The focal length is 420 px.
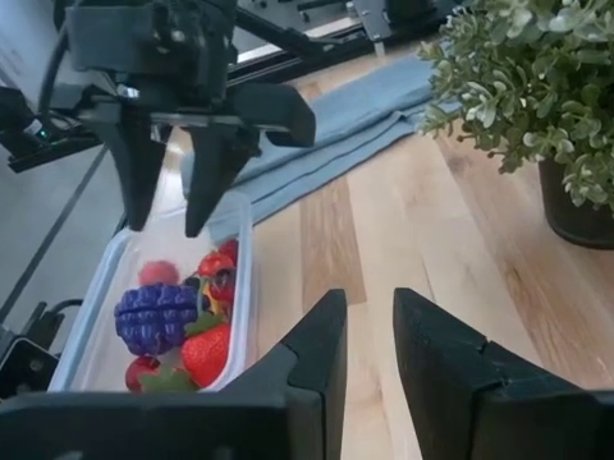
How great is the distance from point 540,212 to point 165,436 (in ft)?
0.993

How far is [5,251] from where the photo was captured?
94.23 inches

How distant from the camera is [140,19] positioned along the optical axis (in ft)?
0.724

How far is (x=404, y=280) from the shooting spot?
11.03 inches

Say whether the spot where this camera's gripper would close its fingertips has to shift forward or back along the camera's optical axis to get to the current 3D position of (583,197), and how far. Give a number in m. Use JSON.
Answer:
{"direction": "forward", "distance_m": 0.041}

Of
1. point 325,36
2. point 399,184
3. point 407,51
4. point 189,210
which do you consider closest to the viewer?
point 189,210

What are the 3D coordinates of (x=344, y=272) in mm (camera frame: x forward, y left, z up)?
(303, -28, -31)

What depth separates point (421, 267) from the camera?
0.283 metres

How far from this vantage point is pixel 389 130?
0.412 metres

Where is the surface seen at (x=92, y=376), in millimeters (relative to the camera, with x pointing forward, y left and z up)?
(264, 133, -91)

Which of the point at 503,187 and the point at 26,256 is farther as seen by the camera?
the point at 26,256

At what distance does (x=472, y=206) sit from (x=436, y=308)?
0.239m

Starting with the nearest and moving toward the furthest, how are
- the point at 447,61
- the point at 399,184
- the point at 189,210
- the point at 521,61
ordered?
the point at 521,61, the point at 447,61, the point at 189,210, the point at 399,184

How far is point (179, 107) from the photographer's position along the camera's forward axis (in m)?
0.277

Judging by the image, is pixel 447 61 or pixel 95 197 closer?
pixel 447 61

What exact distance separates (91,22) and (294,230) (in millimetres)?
200

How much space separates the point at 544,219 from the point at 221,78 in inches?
9.26

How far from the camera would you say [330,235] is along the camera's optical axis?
336mm

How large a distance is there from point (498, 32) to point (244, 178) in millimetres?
314

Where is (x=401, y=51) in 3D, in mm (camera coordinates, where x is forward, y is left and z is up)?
(534, -122, 231)

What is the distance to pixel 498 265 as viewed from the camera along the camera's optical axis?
263 mm

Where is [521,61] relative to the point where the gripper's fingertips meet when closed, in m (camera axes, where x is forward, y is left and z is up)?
(0.052, -0.068, 0.086)

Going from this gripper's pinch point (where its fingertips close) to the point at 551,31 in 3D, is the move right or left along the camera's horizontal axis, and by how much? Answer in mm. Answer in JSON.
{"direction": "right", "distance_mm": 69}

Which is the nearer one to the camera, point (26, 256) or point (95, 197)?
point (26, 256)

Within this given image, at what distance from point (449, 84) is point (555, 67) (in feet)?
0.150

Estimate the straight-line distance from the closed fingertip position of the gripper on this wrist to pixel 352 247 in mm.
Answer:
211

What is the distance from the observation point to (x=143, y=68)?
9.66 inches
